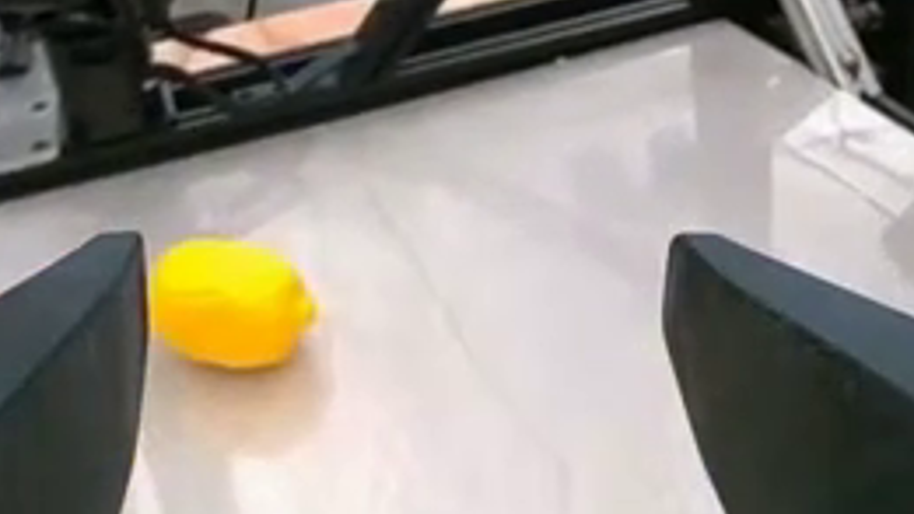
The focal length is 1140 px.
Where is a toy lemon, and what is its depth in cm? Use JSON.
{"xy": [229, 302], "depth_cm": 43.6}
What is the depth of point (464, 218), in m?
0.523
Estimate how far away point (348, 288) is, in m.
0.490
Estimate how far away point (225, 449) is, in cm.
41.3
